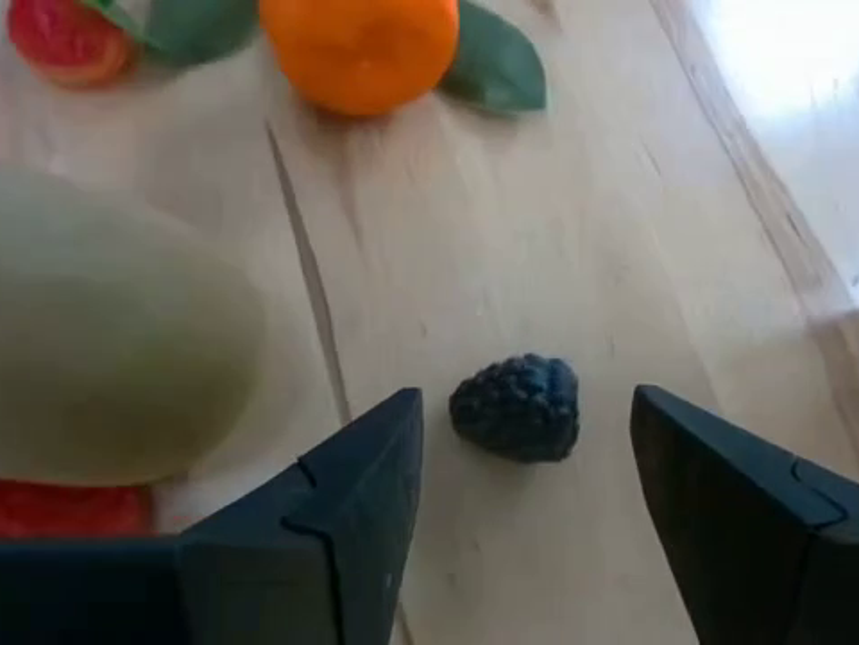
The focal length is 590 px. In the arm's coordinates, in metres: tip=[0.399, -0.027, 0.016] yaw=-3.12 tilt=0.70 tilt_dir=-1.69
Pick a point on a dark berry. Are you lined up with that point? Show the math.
Dark berry: at (516, 407)
Where the gripper would land if lowered straight down: (530, 427)
Offset right in the image ≈ -0.003 m
Offset up in the image ≈ 0.004 m
Image right, in the arm's axes = (cos(yaw), sin(yaw)) = (cos(-3.12), sin(-3.12)) = (-1.000, -0.022)
Image up, in the arm's axes = (-sin(yaw), cos(yaw)) = (0.022, -1.000)
Move = offset right × image right + offset up × image up = -0.003 × (-1.000, -0.022) + 0.004 × (0.022, -1.000) = (0.003, -0.004) m
Target = tip + move = (0.399, -0.027) + (0.003, -0.004) = (0.402, -0.031) m
Distance to move = √(0.003² + (-0.004)²) = 0.005 m
Lined up (within 0.02 m)? 0.005 < 0.02, so yes
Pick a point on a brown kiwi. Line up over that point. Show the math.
Brown kiwi: at (70, 323)
Where the gripper would land if lowered straight down: (530, 427)
Offset right in the image ≈ -0.075 m
Offset up in the image ≈ 0.010 m
Image right, in the arm's axes = (cos(yaw), sin(yaw)) = (cos(-3.12), sin(-3.12)) = (-1.000, -0.022)
Image up, in the arm's axes = (-sin(yaw), cos(yaw)) = (0.022, -1.000)
Move = offset right × image right + offset up × image up = -0.075 × (-1.000, -0.022) + 0.010 × (0.022, -1.000) = (0.075, -0.008) m
Target = tip + move = (0.399, -0.027) + (0.075, -0.008) = (0.474, -0.035) m
Distance to move = √(0.075² + (-0.008)²) = 0.075 m
Already lined up (within 0.02 m)? 0.075 ≥ 0.02, so no
